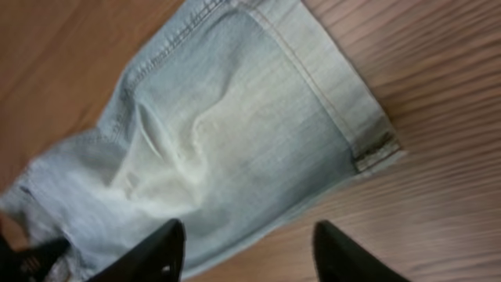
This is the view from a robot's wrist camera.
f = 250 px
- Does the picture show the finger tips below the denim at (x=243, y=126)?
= yes
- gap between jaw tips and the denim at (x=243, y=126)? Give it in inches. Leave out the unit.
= 6.4
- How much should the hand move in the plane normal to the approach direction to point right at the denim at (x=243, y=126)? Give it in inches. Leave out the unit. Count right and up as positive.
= [-0.2, -0.8]
